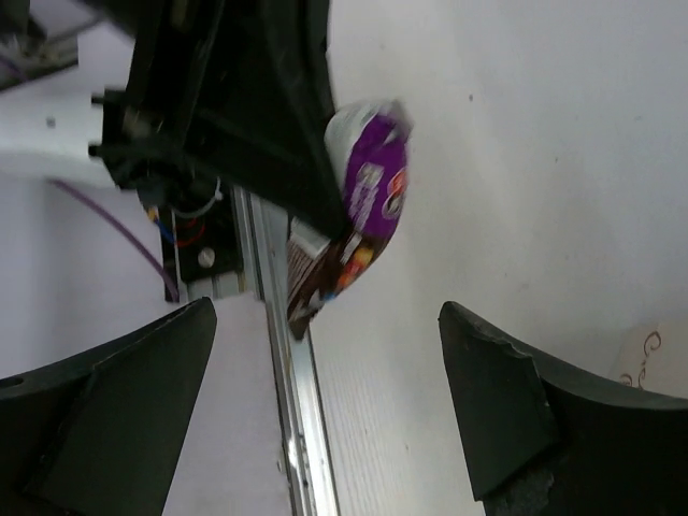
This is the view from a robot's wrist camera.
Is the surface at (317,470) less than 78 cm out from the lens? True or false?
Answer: true
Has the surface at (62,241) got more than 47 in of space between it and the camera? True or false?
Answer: false
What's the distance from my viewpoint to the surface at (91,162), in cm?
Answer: Estimated at 33.1 cm.
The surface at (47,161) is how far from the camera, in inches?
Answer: Roughly 13.0 in.
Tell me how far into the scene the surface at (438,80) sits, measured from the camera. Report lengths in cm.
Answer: Around 44.2 cm.
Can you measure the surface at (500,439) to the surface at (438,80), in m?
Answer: Around 0.424 m.
